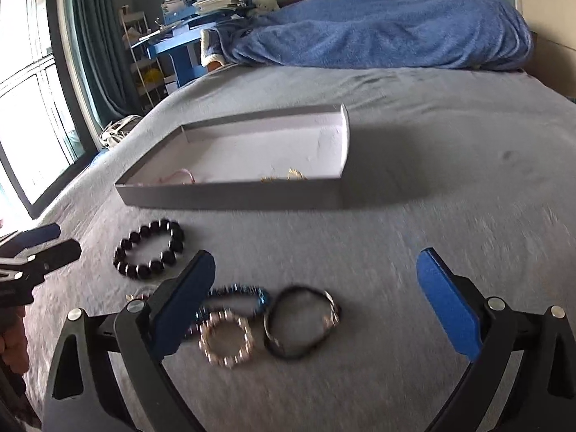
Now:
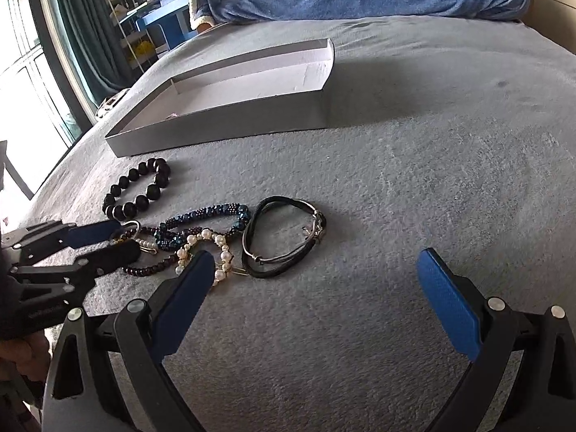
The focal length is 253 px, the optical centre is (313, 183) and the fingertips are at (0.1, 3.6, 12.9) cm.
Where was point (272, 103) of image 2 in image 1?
[289, 185]
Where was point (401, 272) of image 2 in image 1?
[407, 358]
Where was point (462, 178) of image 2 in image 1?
[465, 267]
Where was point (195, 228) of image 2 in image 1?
[217, 307]
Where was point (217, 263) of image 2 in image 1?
[240, 343]
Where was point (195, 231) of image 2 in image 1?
[217, 310]
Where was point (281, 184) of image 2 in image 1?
[298, 269]
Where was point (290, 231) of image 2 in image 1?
[309, 318]
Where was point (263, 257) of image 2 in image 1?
[284, 342]
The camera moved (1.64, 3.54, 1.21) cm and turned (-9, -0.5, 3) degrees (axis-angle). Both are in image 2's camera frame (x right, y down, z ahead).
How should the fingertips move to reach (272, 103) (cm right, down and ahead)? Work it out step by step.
Match in image 1: (289, 185)
Lens distortion: too large to triangulate
Depth ≈ 20.2 cm
Right of the camera ≈ -3.4 cm
Down from the camera ≈ -6.7 cm
Offset = (right, down, depth) - fingertips = (-3.4, -6.7, 20.2) - (0.1, 3.6, 12.9) = (-3.5, -10.3, 7.3) cm
Would closing now pinch that exact spot? no
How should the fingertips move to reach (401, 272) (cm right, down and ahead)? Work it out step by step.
Match in image 1: (407, 358)
Lens distortion: too large to triangulate
Depth ≈ 11.7 cm
Right of the camera ≈ 4.5 cm
Down from the camera ≈ 4.5 cm
Offset = (right, down, depth) - fingertips = (4.5, 4.5, 11.7) - (0.1, 3.6, 12.9) = (4.4, 0.9, -1.2) cm
Would closing now pinch that exact spot? maybe
